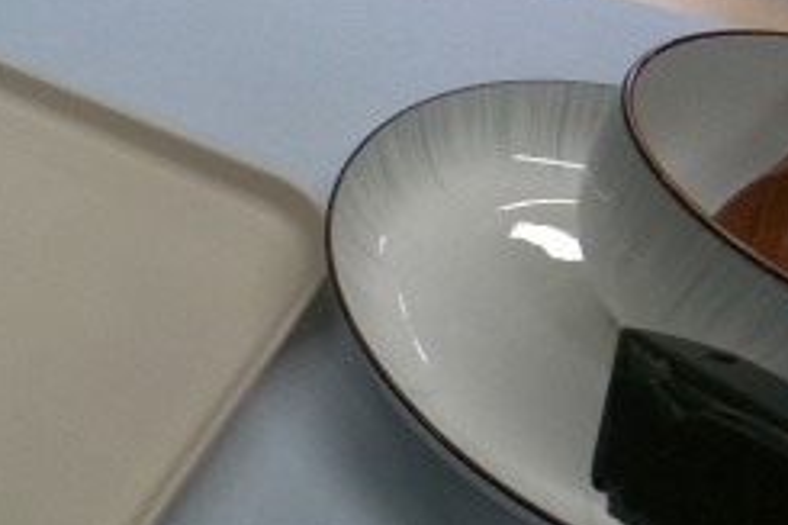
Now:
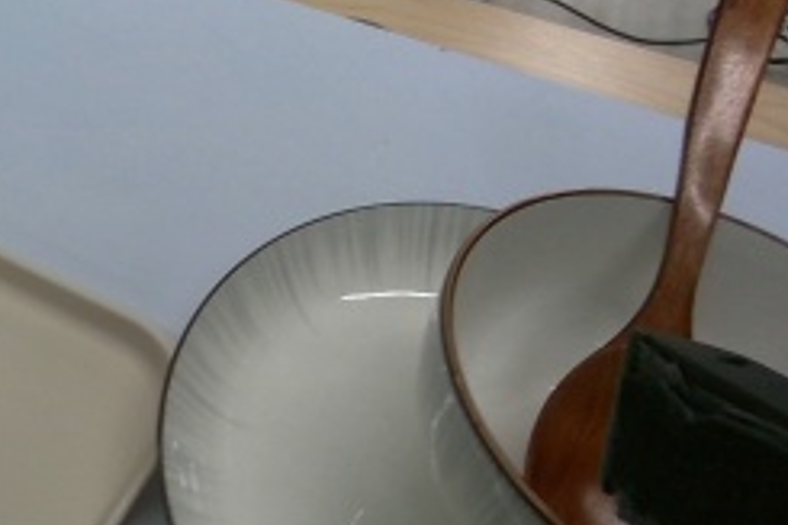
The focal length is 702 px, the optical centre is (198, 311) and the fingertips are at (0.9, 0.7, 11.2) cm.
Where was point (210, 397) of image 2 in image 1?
[362, 238]
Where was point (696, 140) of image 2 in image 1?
out of view
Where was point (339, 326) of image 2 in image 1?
[474, 196]
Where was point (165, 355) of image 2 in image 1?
[315, 203]
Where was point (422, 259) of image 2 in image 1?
[553, 132]
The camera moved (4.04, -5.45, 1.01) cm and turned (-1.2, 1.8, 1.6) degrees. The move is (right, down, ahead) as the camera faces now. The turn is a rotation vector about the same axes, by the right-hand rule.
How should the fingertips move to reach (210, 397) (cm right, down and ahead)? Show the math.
Match in image 1: (362, 238)
Lens distortion: small
With the camera's turn undone = (362, 238) rotated by (1.2, -1.8, -1.6) degrees = (337, 219)
Shift in y = 219 − 397 = -178 px
Pixels from centre = 219 − 311 = -92 px
Depth = (focal length × move down − pixels from centre × move ahead) ÷ shift = (702 × (-5.45) − (-92) × 1.01) ÷ (-178) = (-3825.9 − (-92.92)) ÷ (-178) = -3732.98 ÷ (-178) = 21.0 cm
Right of the camera = (x − centre x) × depth ÷ focal length = (210 − 198) × 21.0 ÷ 702 = 0.4 cm
Down from the camera = (y − centre y) × depth ÷ focal length = (397 − 311) × 21.0 ÷ 702 = 2.6 cm
From the fingertips = (right, down, depth) − fingertips = (0.4, 2.6, 21.0) − (0.9, 0.7, 11.2) = (-0.5, 1.9, 9.8) cm
Would closing now pinch that exact spot? no
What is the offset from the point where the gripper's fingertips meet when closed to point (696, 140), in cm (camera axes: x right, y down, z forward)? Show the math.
Match in image 1: out of view, so can't triangulate
Depth ≈ 18.3 cm
Right of the camera = (x − centre x) × depth ÷ focal length = (696 − 198) × 18.3 ÷ 702 = 13.0 cm
Down from the camera = (y − centre y) × depth ÷ focal length = (140 − 311) × 18.3 ÷ 702 = -4.5 cm
From the fingertips = (right, down, depth) − fingertips = (13.0, -4.5, 18.3) − (0.9, 0.7, 11.2) = (12.1, -5.2, 7.1) cm
Would closing now pinch that exact spot? no
